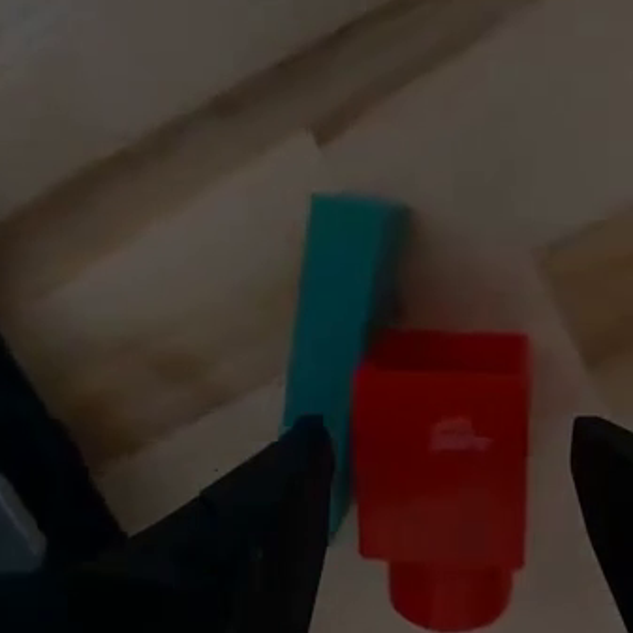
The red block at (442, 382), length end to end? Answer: About 60 mm.
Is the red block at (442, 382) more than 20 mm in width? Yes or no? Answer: yes
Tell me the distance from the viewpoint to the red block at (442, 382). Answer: I'd estimate 106 mm.
